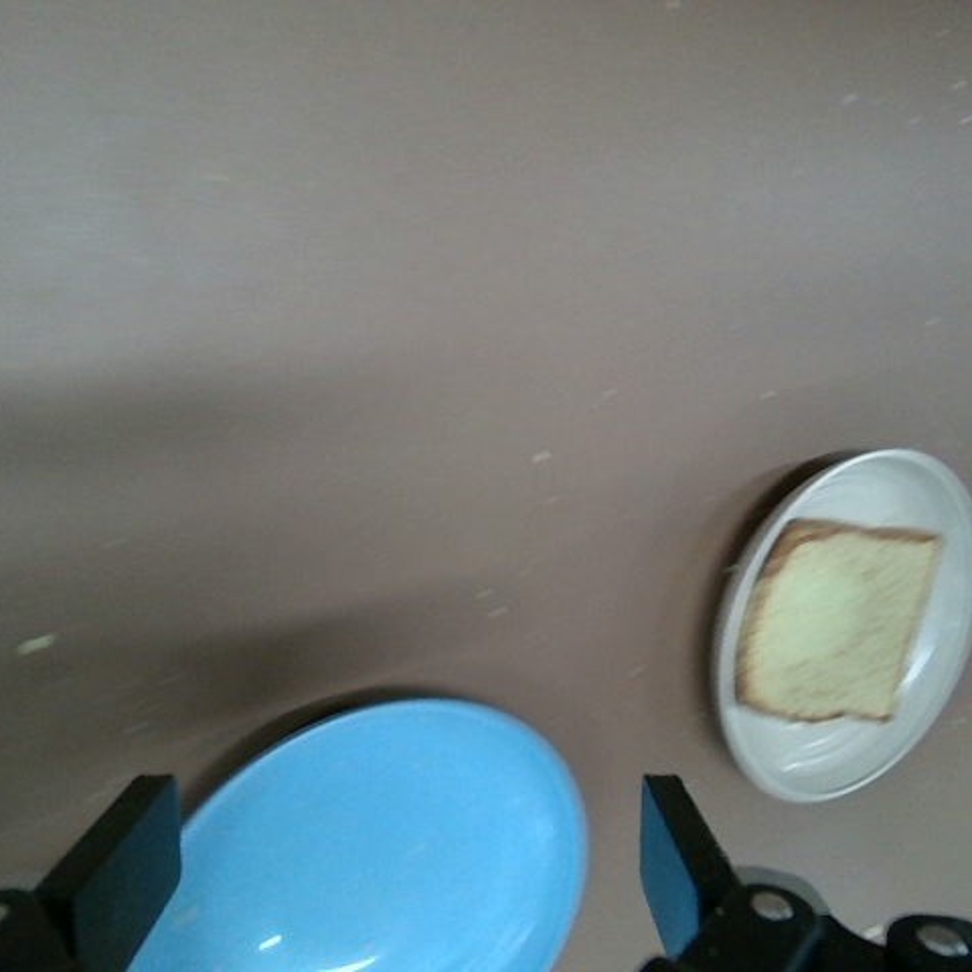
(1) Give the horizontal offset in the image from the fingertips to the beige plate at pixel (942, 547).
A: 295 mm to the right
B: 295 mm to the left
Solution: A: 295 mm to the right
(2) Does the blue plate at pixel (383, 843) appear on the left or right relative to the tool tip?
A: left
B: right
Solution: A: left
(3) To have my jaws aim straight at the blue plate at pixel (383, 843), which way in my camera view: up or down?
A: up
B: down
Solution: B: down
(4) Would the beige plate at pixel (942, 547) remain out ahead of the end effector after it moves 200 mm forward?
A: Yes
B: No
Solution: A: Yes
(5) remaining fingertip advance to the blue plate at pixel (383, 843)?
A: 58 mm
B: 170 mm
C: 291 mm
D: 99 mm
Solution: B: 170 mm
